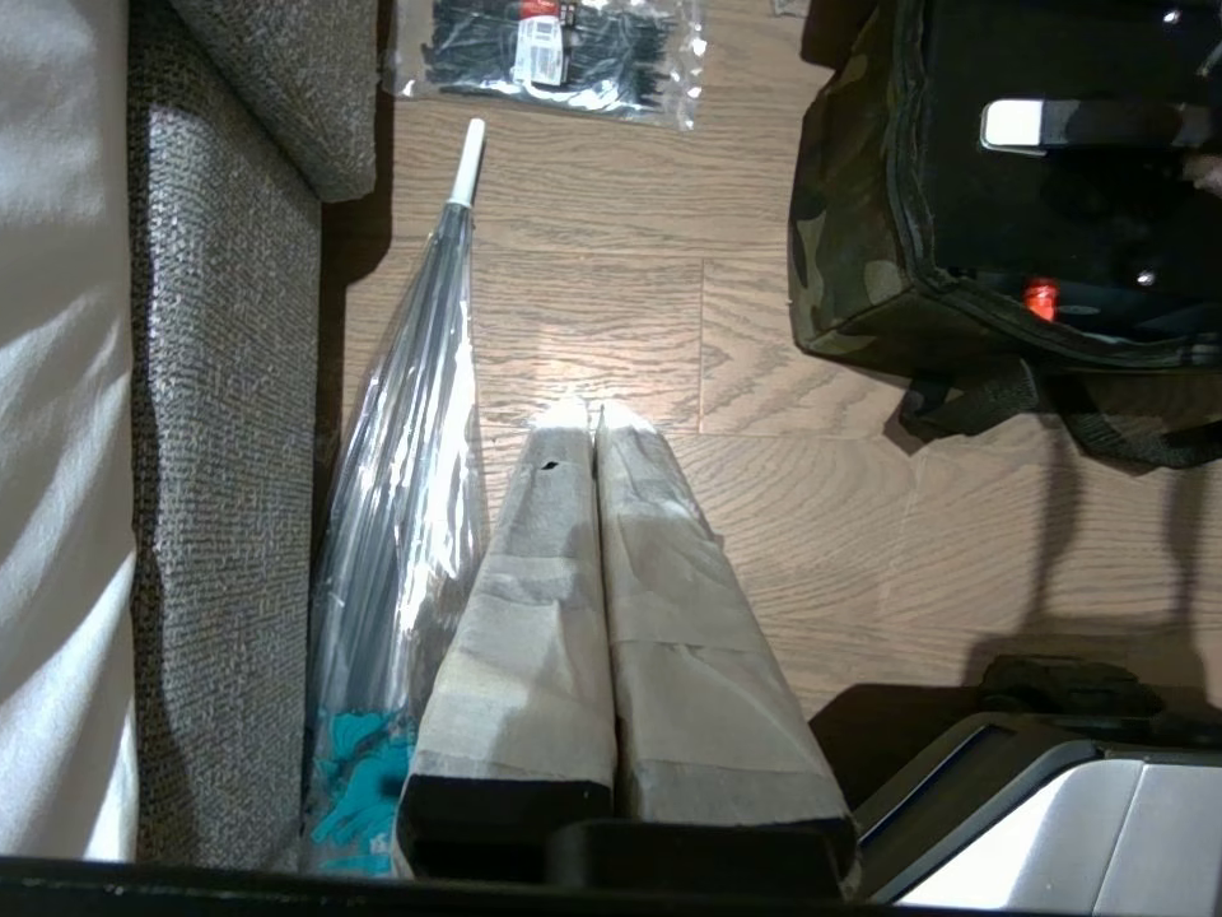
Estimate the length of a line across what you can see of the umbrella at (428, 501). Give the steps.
True size ≈ 10.8 cm
Edge pixels: (336, 483), (486, 513)
Size in pixels = √((486 - 336)² + (513 - 483)²) = 153 px
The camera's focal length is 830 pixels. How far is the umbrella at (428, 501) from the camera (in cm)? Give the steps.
Distance = focal length · true size / size in pixels = 830 · 10.8 / 153 = 58.6 cm
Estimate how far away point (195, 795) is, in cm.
34.5
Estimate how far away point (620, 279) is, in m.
0.60
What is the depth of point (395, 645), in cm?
54.5
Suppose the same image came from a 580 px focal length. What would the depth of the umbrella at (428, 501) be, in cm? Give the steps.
Distance = focal length · true size / size in pixels = 580 · 10.8 / 153 = 40.9 cm
